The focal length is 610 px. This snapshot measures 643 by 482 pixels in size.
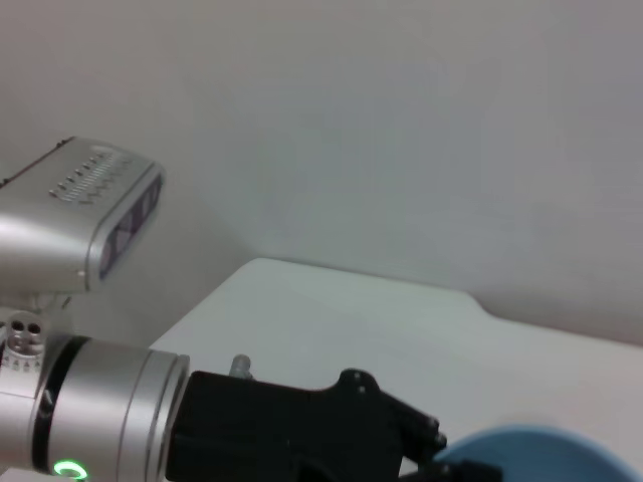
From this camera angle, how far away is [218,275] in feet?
2.772
